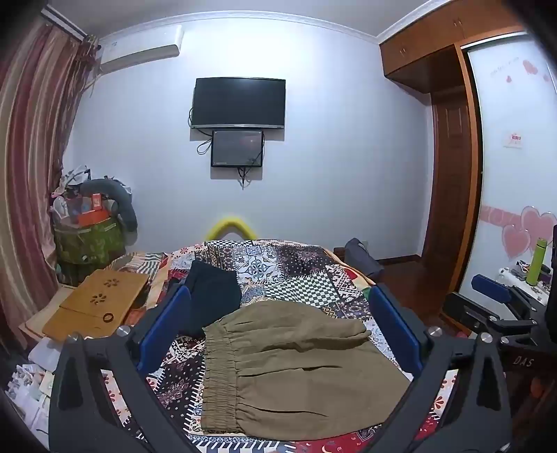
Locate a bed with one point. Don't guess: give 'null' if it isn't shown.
column 296, row 268
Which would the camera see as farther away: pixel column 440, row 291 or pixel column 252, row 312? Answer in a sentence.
Seen from the camera, of pixel column 440, row 291 and pixel column 252, row 312 the further one is pixel column 440, row 291.
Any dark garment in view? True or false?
True.
